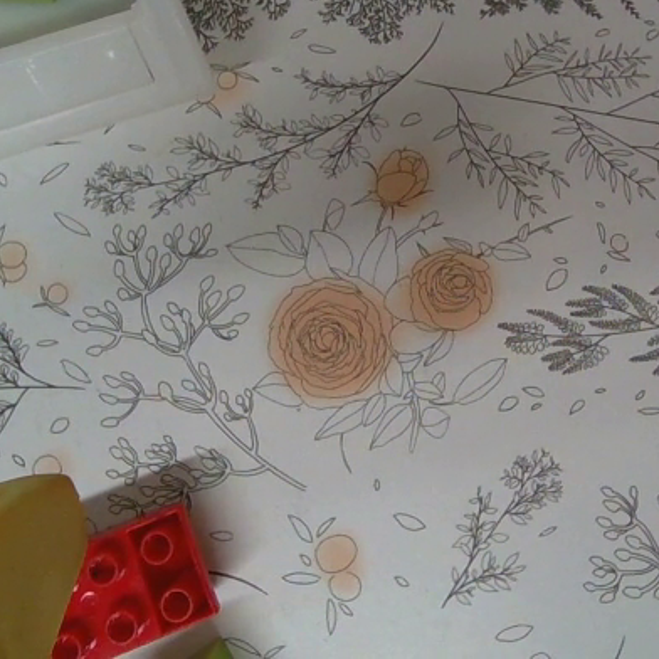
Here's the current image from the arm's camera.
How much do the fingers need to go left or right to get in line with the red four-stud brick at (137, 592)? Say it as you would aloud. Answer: left seven centimetres
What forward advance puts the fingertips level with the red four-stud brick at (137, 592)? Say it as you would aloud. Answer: five centimetres
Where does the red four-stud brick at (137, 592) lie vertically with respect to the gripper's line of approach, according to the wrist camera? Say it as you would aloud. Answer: down nine centimetres
